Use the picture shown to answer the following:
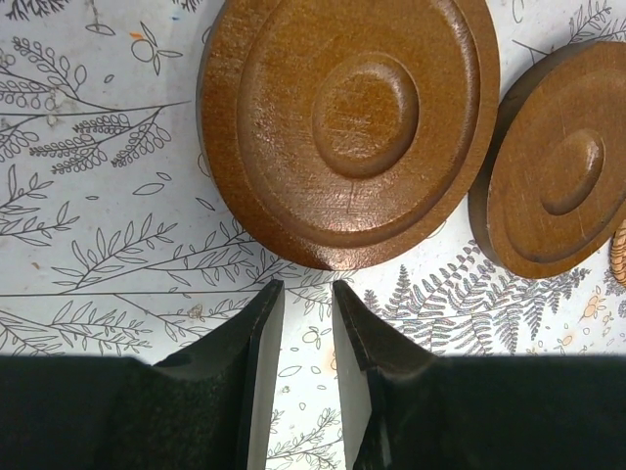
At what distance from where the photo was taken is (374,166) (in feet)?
0.443

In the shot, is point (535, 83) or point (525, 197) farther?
point (525, 197)

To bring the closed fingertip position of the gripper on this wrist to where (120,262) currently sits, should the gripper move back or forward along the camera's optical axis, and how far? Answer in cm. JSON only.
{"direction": "back", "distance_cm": 2.5}

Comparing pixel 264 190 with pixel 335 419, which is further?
pixel 335 419

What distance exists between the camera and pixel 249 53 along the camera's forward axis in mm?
104

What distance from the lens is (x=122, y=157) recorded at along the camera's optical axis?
4.43 inches

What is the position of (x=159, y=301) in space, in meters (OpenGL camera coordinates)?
(-0.055, -0.022, -0.134)

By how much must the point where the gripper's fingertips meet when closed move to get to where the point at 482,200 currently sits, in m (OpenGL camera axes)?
(0.075, 0.036, -0.012)

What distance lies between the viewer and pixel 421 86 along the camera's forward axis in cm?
13.0

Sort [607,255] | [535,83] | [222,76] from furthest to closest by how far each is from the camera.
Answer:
[607,255] > [535,83] > [222,76]

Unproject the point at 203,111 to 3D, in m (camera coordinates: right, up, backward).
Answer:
(-0.031, 0.035, -0.104)

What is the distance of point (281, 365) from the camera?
166mm

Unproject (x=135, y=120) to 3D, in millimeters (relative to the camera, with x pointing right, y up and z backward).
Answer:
(-53, 35, -110)

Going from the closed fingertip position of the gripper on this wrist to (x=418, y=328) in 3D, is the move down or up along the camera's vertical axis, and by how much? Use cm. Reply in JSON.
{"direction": "down", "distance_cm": 2.5}

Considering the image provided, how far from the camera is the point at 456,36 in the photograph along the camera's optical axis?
4.97 inches

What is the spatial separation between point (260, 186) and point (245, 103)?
0.025 metres

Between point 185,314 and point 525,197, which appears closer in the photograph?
point 185,314

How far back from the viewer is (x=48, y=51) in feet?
0.319

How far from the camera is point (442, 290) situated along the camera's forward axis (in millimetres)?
186

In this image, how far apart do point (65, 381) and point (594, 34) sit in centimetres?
21.5

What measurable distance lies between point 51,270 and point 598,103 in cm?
22.3

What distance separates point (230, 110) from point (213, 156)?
1.4 cm

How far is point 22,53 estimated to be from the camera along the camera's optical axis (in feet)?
0.313

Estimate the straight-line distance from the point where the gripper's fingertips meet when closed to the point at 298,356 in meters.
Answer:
0.038

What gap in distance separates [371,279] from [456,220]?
1.87 inches

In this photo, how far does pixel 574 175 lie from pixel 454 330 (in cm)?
9.6

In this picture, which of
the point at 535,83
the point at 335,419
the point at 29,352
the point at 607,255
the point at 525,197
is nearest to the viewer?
the point at 29,352
